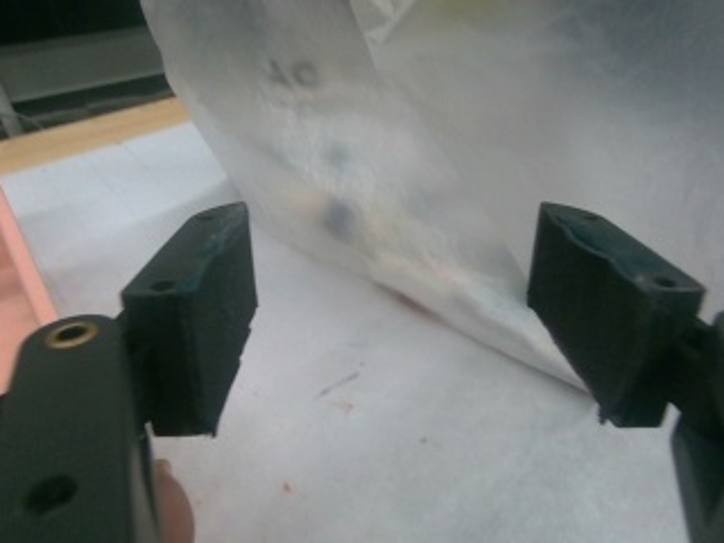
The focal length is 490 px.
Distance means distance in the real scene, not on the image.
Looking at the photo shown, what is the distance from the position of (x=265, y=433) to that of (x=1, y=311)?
0.16m

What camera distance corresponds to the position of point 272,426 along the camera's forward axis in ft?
0.70

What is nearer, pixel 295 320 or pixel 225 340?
pixel 225 340

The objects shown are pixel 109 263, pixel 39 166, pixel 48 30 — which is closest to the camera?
pixel 109 263

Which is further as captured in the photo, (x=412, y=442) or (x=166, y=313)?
(x=412, y=442)

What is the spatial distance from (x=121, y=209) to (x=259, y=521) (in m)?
0.23

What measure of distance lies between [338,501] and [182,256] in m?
0.14

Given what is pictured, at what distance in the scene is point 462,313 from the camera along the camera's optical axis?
0.820ft

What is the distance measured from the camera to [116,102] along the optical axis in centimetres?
155.2

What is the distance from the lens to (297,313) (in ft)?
0.85

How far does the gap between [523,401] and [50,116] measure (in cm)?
166.0

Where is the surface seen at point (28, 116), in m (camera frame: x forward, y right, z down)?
(1.407, -0.960, -0.446)

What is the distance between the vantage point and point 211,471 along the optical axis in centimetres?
19.7

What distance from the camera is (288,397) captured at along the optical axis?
224 mm

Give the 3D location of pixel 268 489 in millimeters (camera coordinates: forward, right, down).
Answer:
(192, -37, 86)

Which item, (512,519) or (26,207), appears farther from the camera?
(26,207)

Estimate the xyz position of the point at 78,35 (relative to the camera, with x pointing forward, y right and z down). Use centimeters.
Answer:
(137.7, -80.0, -66.7)

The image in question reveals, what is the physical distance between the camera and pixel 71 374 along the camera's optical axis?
63 mm

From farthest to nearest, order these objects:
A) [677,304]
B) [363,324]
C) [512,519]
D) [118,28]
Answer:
[118,28] → [363,324] → [512,519] → [677,304]

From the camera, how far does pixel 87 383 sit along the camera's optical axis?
0.06 meters

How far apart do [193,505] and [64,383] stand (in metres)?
0.15

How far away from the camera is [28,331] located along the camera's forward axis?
0.24m

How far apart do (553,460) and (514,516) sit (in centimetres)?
3.2
